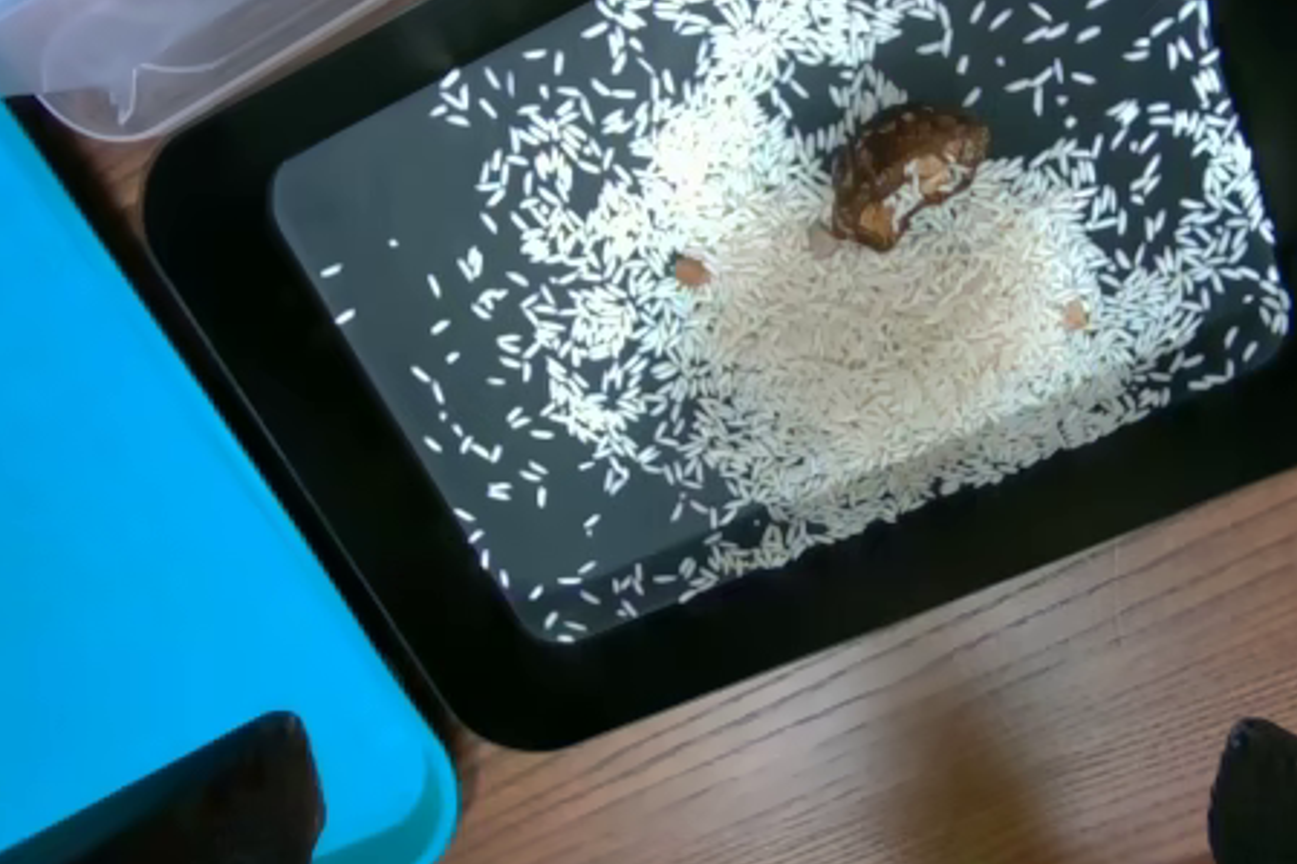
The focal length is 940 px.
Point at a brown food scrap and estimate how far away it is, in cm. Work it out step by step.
Pixel: (920, 143)
Edges: (832, 223), (967, 115)
Size in pixels = sqrt((967 - 832)^2 + (223 - 115)^2) = 173 px
Physical size ≈ 4.2 cm
Depth = focal length * physical size / size in pixels = 940 * 4.2 / 173 = 22.8 cm
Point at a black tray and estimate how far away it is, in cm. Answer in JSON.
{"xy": [541, 692], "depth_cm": 28.8}
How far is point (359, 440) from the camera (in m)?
0.27
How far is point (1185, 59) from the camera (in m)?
0.24
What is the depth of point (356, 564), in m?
0.25
